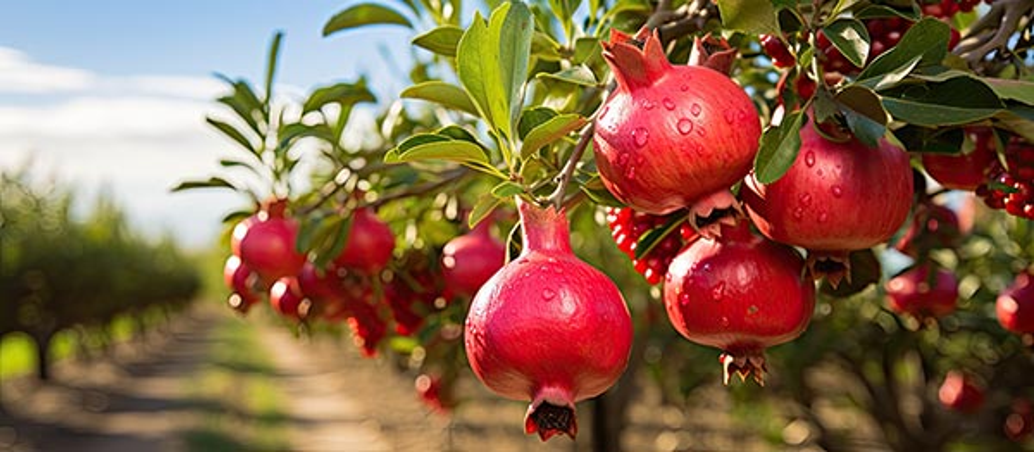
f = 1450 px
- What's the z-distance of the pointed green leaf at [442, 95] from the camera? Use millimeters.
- 944mm
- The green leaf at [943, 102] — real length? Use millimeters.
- 64mm
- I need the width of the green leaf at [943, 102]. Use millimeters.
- 23mm
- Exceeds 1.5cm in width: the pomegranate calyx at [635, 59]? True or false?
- True
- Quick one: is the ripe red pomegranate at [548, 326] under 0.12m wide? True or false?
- True
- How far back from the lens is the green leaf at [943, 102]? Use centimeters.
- 80.2cm
